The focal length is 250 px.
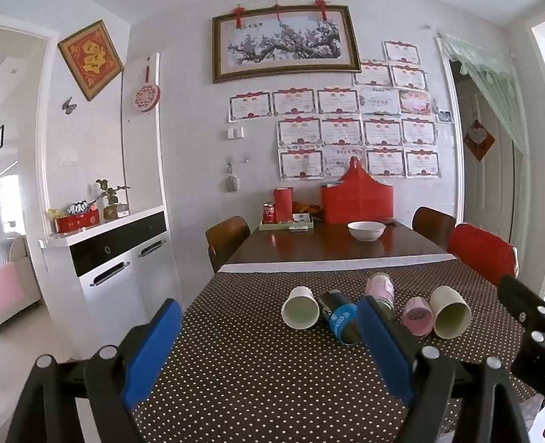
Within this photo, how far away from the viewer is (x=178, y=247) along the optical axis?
158.2cm

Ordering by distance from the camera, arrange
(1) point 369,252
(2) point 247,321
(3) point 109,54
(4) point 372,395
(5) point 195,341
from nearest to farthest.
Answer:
(4) point 372,395 < (5) point 195,341 < (2) point 247,321 < (1) point 369,252 < (3) point 109,54

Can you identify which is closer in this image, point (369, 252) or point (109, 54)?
point (369, 252)

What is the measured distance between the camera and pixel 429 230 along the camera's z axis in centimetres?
104.5

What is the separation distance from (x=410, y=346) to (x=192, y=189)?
154.6cm

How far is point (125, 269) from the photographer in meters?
1.118

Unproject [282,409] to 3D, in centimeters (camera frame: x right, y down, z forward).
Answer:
(1.5, 23.7, 25.3)

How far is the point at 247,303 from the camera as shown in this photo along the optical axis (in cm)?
54.1

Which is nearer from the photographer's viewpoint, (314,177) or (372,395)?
(372,395)

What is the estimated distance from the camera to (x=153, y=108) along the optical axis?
1387 mm

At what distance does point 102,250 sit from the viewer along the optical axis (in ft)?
3.127

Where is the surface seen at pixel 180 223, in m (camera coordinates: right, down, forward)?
(-0.592, 0.010, 1.550)

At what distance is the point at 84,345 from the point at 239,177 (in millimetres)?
1260

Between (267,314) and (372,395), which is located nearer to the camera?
(372,395)

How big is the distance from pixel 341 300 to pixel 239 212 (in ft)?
3.766

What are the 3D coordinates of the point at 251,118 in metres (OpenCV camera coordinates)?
(-0.119, -0.600, 1.374)

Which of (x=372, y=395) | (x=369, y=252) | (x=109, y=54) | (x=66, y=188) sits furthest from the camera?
(x=109, y=54)

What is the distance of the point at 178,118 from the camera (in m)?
1.413

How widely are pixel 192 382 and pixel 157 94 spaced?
1.629 metres

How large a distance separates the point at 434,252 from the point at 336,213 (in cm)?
60.3

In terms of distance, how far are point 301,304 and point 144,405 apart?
1.056ft

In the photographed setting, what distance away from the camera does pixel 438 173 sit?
131.8 centimetres

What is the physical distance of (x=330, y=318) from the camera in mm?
393
